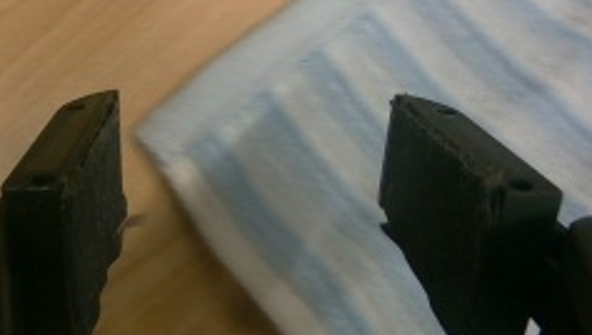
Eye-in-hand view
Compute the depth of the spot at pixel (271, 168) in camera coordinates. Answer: 140 mm
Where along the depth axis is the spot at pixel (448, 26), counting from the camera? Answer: 156 mm
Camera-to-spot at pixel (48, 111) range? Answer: 128 mm
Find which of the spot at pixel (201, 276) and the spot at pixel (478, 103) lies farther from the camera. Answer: The spot at pixel (478, 103)
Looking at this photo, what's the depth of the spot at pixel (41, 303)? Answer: 70 mm
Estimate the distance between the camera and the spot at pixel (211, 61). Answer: 138 mm
